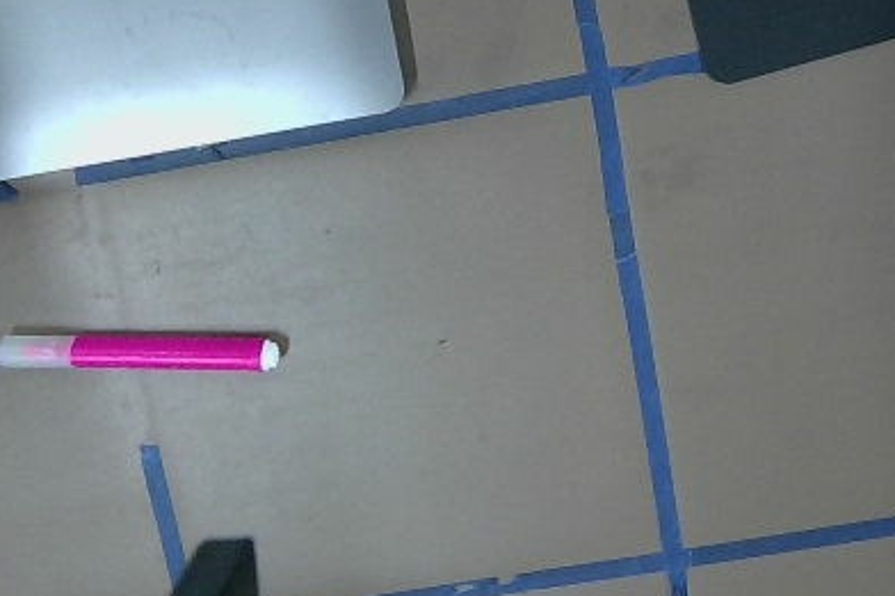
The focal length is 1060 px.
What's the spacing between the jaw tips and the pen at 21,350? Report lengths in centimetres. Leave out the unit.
42.9

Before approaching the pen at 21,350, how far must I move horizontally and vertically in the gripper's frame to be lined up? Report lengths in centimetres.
left: 24.2 and down: 6.7

